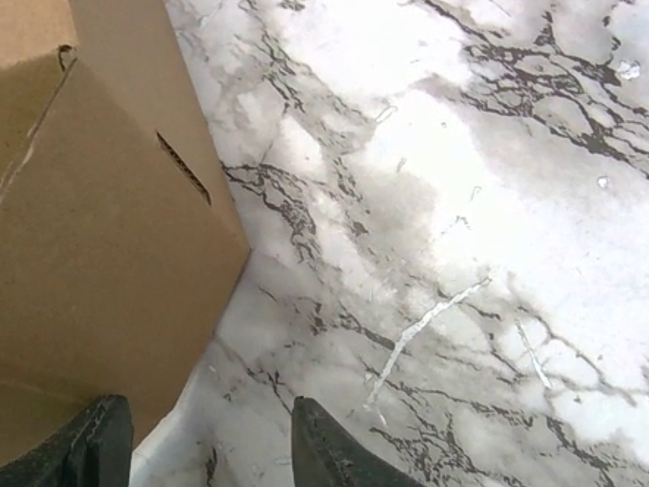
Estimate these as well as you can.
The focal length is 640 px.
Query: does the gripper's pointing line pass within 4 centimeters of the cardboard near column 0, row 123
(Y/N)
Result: N
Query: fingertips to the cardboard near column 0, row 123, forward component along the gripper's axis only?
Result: about 14 millimeters
